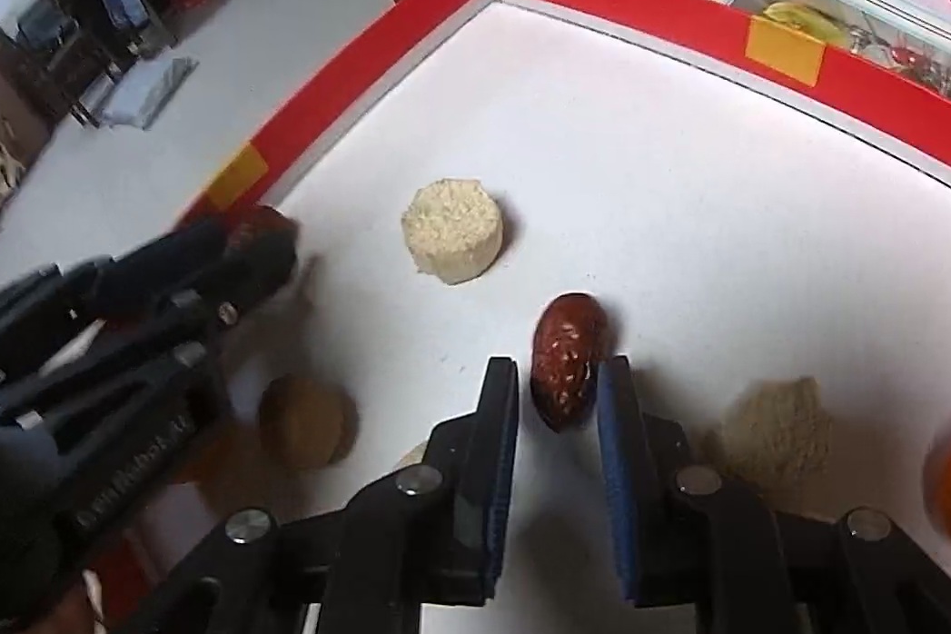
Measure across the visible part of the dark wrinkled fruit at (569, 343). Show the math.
Real size ≈ 3.1 cm
Endpoints: (551, 428), (580, 293)
Size in the image = √((580 − 551)² + (428 − 293)²) = 138 px
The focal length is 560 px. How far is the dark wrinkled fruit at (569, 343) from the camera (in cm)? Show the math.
Distance from the camera = focal length × real size ÷ size in the image = 560 × 3.1 ÷ 138 = 12.6 cm
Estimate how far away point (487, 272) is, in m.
0.15
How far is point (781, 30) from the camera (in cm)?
14.2
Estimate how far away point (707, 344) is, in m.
0.13
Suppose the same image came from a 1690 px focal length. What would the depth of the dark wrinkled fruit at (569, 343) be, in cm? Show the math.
Distance from the camera = focal length × real size ÷ size in the image = 1690 × 3.1 ÷ 138 = 38.0 cm
